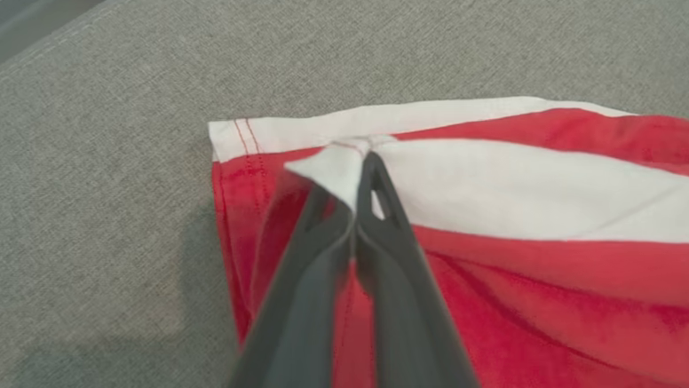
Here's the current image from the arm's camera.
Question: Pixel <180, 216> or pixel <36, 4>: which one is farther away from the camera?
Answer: pixel <36, 4>

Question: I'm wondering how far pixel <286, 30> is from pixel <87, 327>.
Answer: 154 millimeters

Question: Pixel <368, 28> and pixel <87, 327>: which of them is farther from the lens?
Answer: pixel <368, 28>

